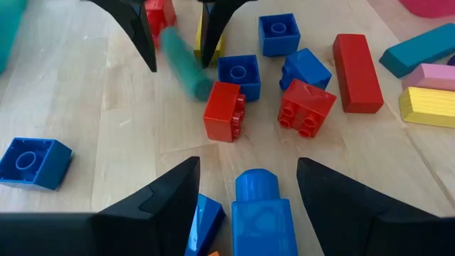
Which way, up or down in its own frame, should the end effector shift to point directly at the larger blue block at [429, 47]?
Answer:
Up
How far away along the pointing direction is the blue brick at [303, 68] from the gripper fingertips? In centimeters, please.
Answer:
7.5 centimeters
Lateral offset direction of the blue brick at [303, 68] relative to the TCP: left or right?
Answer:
Right
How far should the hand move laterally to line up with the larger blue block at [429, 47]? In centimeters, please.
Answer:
15.6 centimeters to the right
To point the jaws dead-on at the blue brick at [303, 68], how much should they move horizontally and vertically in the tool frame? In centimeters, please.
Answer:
4.3 centimeters to the right / 4.1 centimeters up
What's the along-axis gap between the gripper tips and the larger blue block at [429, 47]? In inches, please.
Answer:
4.2 inches
